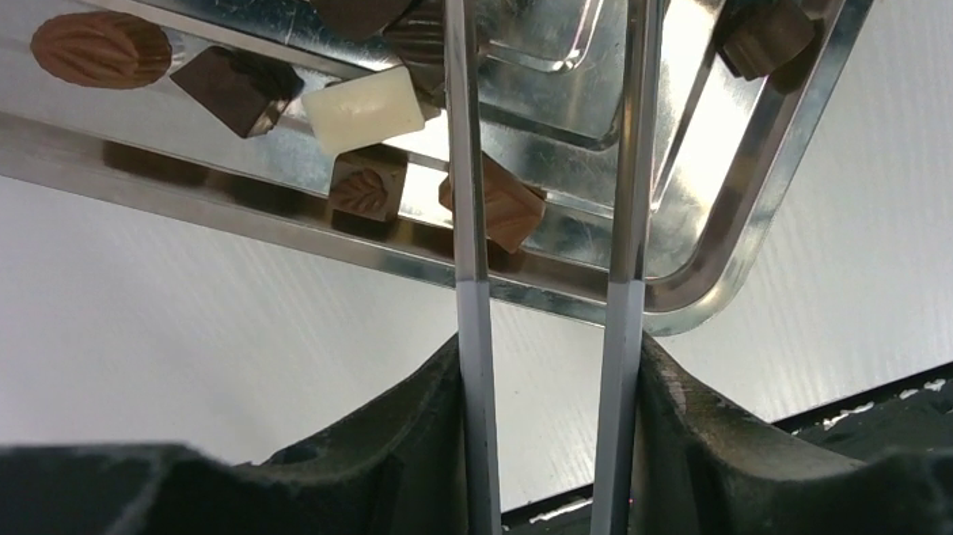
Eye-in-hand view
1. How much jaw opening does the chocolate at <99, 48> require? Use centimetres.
2.3 cm
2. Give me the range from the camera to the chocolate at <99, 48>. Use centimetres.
The camera is 17.9 cm from the chocolate at <99, 48>.
